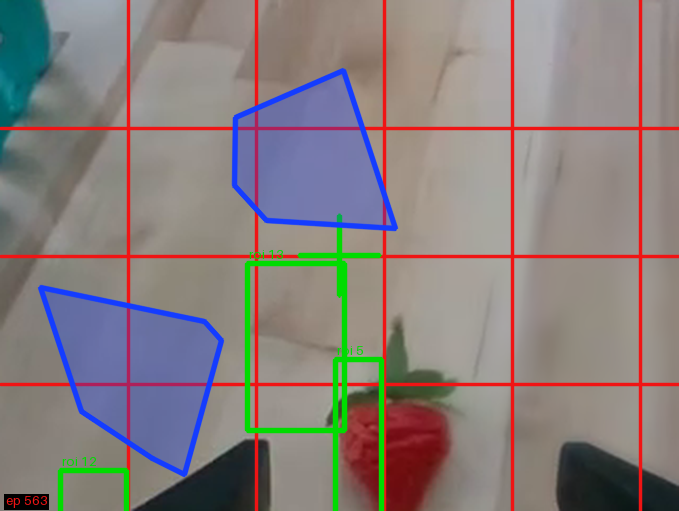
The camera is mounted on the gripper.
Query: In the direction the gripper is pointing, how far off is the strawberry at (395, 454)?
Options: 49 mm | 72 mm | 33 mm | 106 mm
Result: 72 mm
